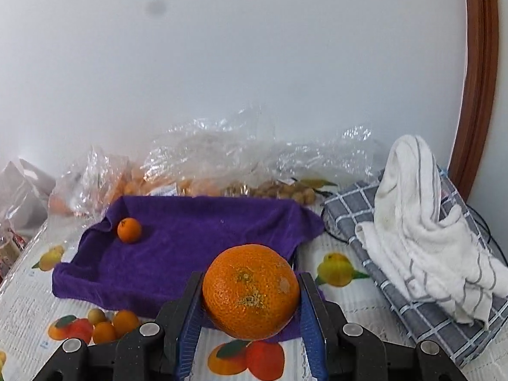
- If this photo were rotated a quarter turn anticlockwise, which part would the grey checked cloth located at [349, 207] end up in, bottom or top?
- top
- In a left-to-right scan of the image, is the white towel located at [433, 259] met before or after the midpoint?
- after
